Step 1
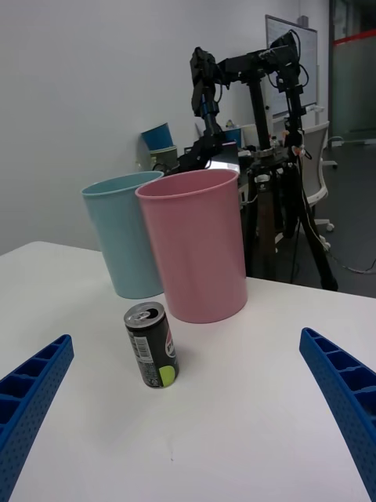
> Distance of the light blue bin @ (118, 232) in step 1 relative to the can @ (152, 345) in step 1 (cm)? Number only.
25.0
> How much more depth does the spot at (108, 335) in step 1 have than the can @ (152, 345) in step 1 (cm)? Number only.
15.5
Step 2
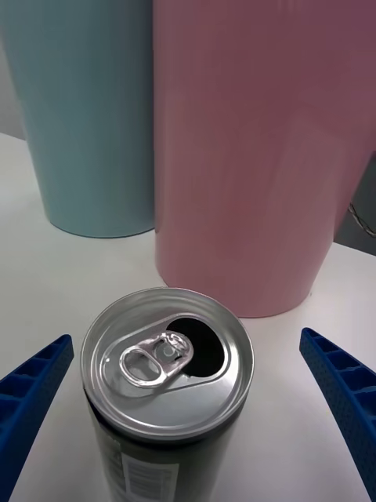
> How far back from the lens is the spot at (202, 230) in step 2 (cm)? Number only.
20.2
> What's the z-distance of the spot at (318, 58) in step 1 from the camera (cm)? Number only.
518.6
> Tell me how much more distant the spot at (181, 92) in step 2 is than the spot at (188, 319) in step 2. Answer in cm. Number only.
5.7
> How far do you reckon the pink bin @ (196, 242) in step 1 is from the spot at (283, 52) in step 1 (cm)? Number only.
68.7
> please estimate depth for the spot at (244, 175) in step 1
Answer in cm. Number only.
197.5
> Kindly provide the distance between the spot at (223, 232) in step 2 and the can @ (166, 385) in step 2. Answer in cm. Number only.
12.4
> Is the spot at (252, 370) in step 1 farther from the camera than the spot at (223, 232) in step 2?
yes
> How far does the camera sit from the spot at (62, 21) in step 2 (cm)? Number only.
20.0
